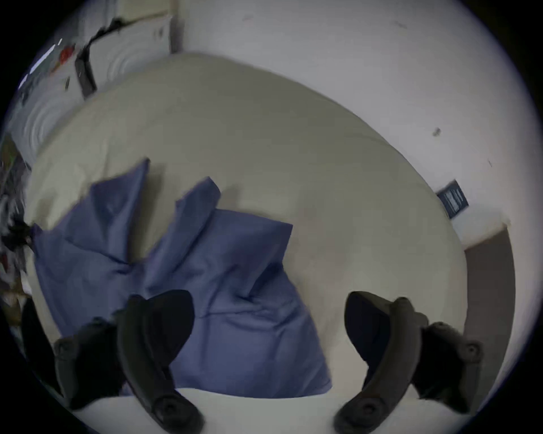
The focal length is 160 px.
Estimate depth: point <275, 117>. Roughly 31.7 centimeters.
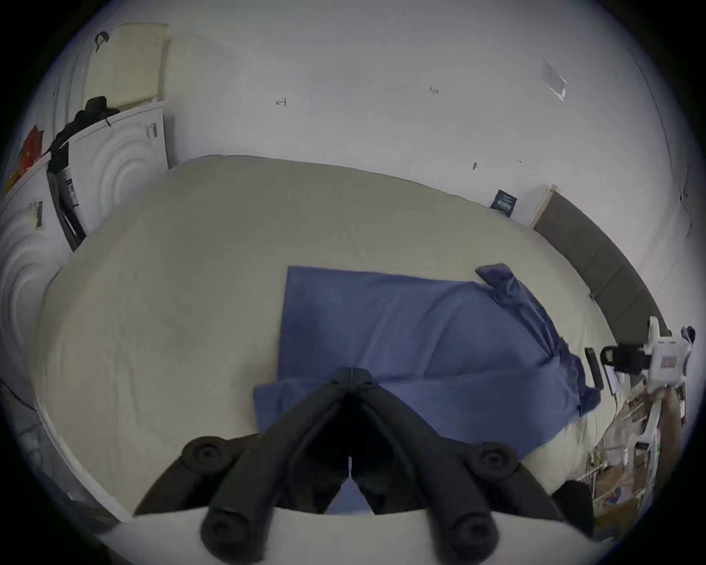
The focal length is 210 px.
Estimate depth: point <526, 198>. Roughly 93.9 centimeters.
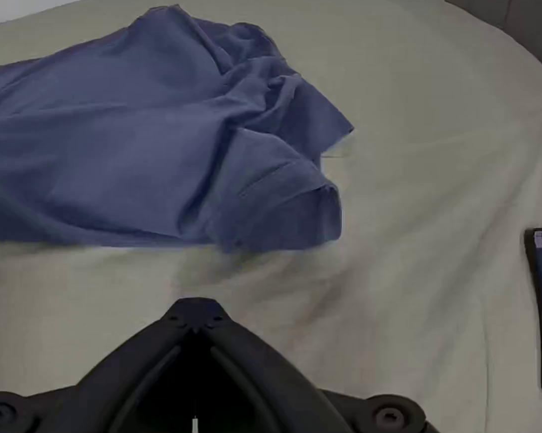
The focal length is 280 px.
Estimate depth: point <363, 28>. Roughly 40.3 centimeters.
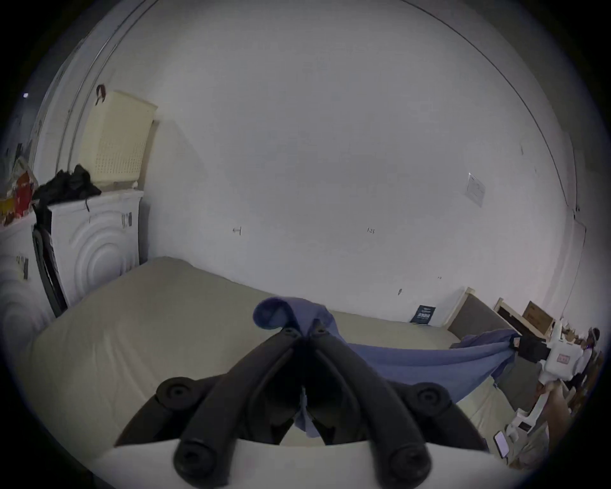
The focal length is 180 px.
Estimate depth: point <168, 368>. Roughly 32.6 centimeters.
